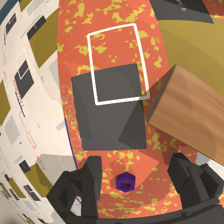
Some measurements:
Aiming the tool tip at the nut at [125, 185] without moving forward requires 1cm left and 4cm down.
